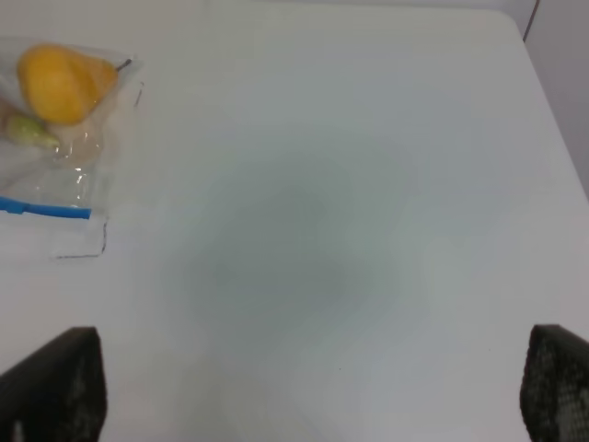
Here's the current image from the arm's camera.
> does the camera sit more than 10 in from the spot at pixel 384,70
yes
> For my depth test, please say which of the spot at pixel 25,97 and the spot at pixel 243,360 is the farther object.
spot at pixel 25,97
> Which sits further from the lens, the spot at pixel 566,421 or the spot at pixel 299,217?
spot at pixel 299,217
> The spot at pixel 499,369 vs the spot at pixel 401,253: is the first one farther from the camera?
no
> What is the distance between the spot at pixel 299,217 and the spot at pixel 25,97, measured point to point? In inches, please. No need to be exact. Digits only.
10
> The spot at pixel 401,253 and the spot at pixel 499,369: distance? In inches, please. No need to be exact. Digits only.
5
